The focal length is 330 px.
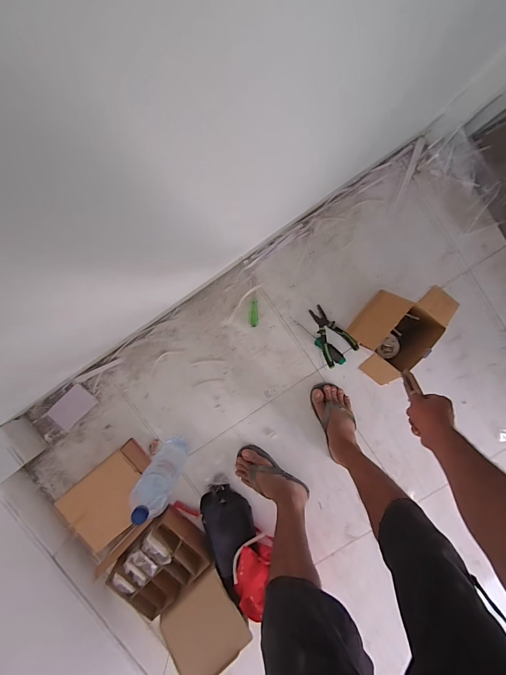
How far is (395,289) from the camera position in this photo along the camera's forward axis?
91.4 centimetres

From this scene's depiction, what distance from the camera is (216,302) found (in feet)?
3.039

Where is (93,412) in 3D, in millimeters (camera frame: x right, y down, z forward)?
(-463, 219, 961)

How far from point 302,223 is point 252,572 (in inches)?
37.30

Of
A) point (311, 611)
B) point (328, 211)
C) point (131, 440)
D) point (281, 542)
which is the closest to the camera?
point (311, 611)

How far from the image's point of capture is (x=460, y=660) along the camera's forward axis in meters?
0.410

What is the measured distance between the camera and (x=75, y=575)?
3.173 feet

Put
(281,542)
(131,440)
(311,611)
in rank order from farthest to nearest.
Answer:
(131,440) → (281,542) → (311,611)

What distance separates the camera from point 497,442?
0.914m

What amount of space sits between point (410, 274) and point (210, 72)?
672 millimetres

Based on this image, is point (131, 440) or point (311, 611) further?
point (131, 440)

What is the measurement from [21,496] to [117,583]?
1.179 feet

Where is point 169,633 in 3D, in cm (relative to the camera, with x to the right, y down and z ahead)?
(-23.5, 83.6, 93.6)

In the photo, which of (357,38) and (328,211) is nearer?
(357,38)

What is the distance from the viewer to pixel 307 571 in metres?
0.690

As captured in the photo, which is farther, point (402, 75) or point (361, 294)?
point (361, 294)

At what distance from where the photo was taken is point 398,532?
0.581m

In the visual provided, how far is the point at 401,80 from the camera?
0.652 meters

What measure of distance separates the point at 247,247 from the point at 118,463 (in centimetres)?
73.4

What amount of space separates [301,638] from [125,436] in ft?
2.170

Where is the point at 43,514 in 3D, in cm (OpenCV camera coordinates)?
(-60.2, 50.7, 94.9)

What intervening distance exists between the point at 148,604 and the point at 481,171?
4.860 ft

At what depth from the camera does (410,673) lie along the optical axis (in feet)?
1.411
